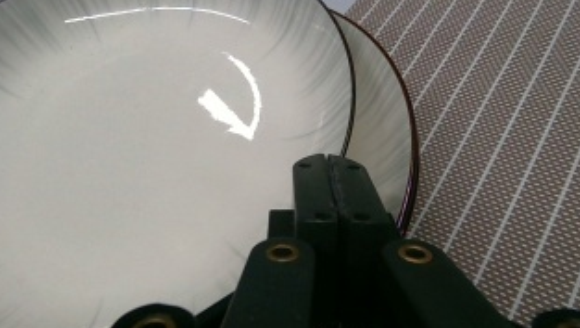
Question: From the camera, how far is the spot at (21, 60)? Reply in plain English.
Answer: It's about 20.3 cm away.

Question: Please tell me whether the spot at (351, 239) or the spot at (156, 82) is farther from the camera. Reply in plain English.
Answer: The more distant is the spot at (156, 82).

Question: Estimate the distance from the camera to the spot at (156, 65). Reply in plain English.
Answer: Looks like 20.9 cm.

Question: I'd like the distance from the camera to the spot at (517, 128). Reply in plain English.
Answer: Approximately 15.8 cm.

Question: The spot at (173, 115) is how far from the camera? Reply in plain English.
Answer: I'd say 19.6 cm.

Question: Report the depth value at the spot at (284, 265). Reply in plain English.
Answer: Looks like 6.8 cm.

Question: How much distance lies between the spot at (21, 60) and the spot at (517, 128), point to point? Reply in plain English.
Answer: They're about 23.3 cm apart.

